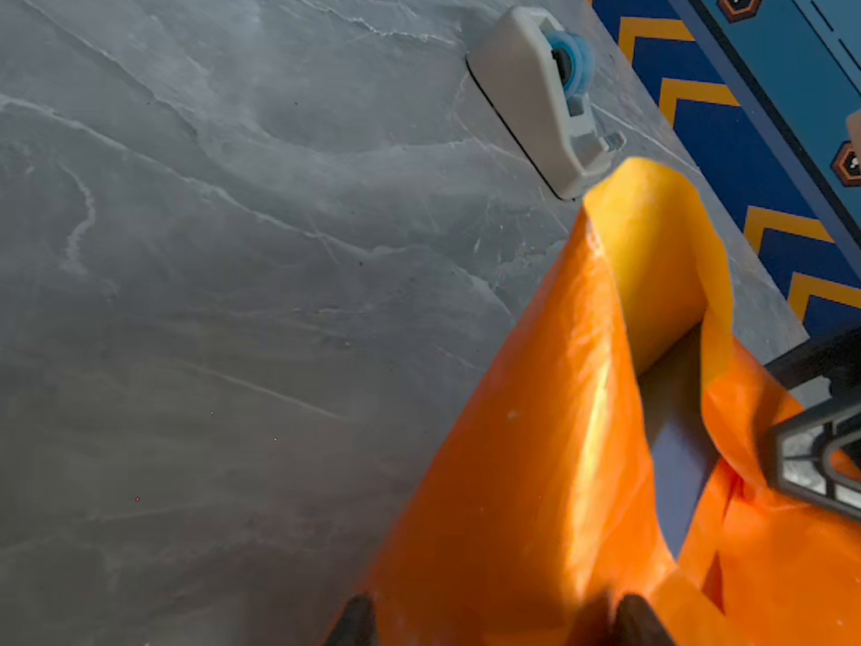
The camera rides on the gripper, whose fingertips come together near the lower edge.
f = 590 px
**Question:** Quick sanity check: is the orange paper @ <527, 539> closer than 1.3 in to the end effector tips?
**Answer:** Yes.

